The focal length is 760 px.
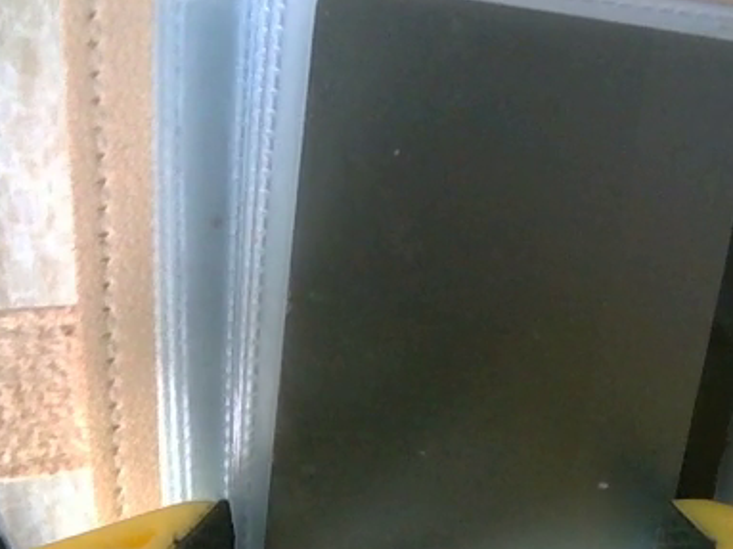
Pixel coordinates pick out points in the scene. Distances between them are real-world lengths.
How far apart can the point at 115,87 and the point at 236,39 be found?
14 millimetres

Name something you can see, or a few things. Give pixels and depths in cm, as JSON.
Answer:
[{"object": "grey credit card", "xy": [481, 341], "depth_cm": 8.8}, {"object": "tan cover", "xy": [108, 169], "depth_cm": 8.6}]

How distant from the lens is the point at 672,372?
0.290ft

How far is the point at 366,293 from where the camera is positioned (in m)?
0.086

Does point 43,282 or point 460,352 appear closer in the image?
point 460,352

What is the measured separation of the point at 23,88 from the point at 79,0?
31.0cm

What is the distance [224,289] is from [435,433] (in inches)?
1.19

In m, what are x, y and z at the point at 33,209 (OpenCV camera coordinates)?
(-0.152, -0.030, 0.361)

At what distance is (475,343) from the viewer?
0.288 feet

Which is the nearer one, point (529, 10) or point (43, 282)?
point (529, 10)

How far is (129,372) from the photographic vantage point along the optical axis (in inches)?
3.64

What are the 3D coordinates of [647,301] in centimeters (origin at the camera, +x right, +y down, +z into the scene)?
(3.3, 0.3, 8.6)

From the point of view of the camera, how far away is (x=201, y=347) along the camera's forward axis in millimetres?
92

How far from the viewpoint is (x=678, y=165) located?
82mm

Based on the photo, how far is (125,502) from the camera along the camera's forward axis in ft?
0.319

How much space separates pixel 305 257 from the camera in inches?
3.34
